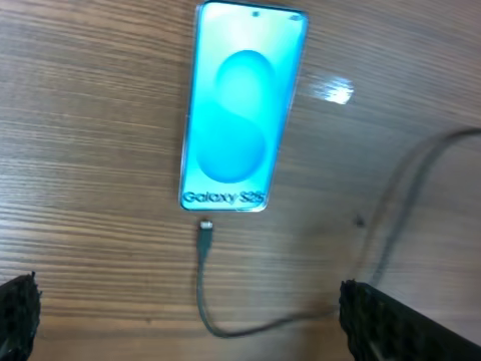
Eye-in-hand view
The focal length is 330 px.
Query: In the image from the wrist camera, what shift lines the gripper up on the phone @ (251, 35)? Reply in plain English.
Result: 34 mm right and 65 mm up.
Query: Moving forward 110 mm along where it's aimed, does the hand stay short of the phone? Write 1 for yes and 0 for no.
Result: 1
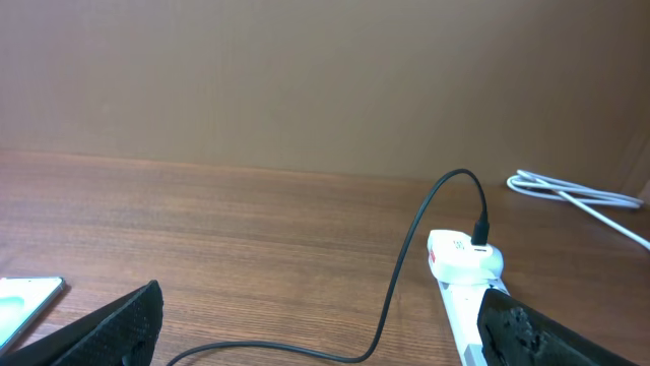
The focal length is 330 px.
Query: Moving forward 300 mm along where it's aimed, does the hand stay short of the phone? Write 1 for yes and 0 for no.
Result: 0
